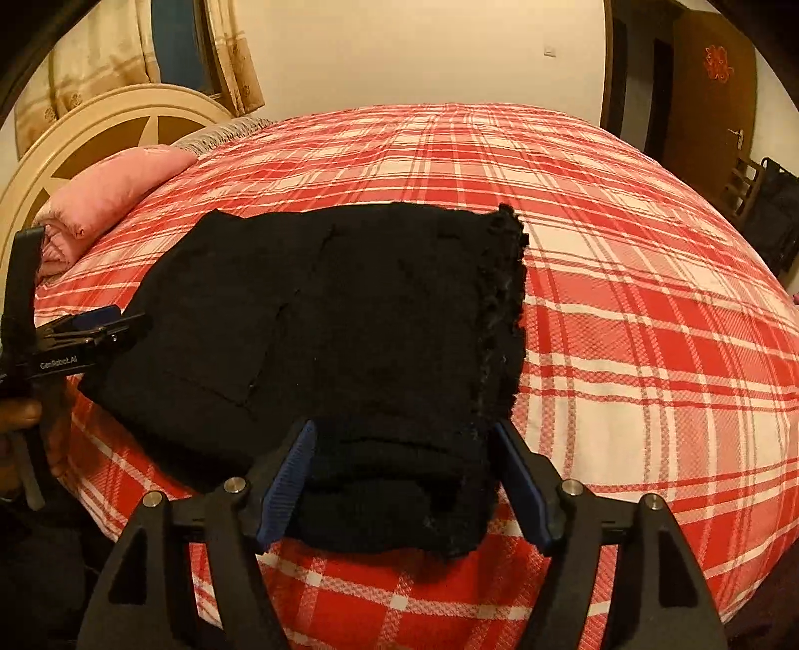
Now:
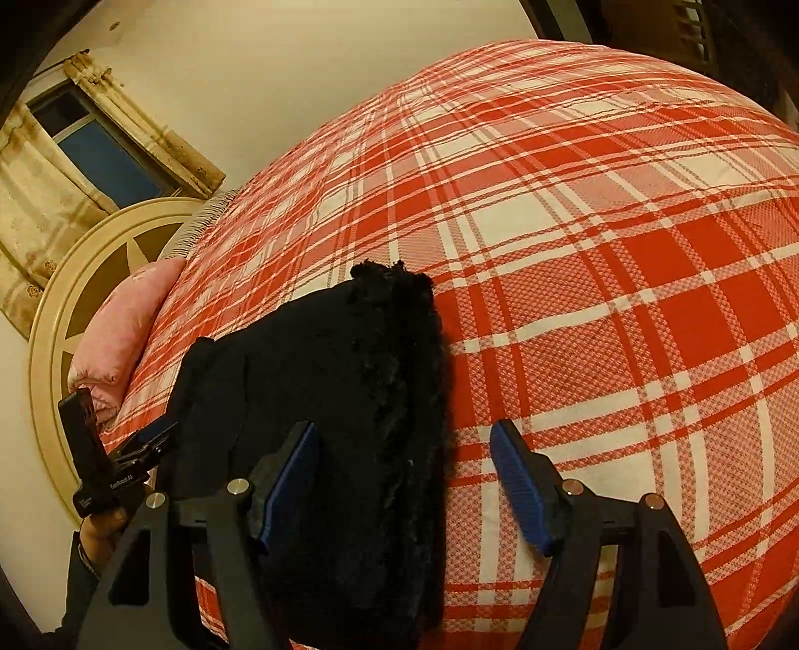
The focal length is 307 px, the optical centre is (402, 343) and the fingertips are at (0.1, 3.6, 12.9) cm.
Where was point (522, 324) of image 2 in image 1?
[566, 302]
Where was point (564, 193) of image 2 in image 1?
[602, 244]
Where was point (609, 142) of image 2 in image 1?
[639, 230]
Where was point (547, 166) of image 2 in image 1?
[593, 223]
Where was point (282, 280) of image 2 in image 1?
[332, 202]
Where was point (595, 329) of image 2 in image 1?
[613, 324]
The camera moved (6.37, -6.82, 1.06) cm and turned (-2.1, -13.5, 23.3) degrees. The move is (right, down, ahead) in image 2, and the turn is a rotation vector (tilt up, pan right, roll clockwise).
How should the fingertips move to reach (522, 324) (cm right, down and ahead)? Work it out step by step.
Match in image 1: (566, 302)
Lens distortion: too large to triangulate
Depth by eye ≈ 13.1 cm
Right of the camera ≈ 5.4 cm
Down from the camera ≈ -0.9 cm
From the fingertips = (right, down, depth) - fingertips = (5.4, -0.9, 13.1) - (0.1, 3.6, 12.9) = (5.3, -4.5, 0.2) cm
Between the fingers? no
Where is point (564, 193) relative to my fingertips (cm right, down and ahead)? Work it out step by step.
Match in image 1: (602, 244)
Lens distortion: too large to triangulate
Depth by eye ≈ 15.8 cm
Right of the camera ≈ 10.3 cm
Down from the camera ≈ -9.5 cm
From the fingertips = (right, down, depth) - fingertips = (10.3, -9.5, 15.8) - (0.1, 3.6, 12.9) = (10.2, -13.1, 2.9) cm
Between the fingers? no
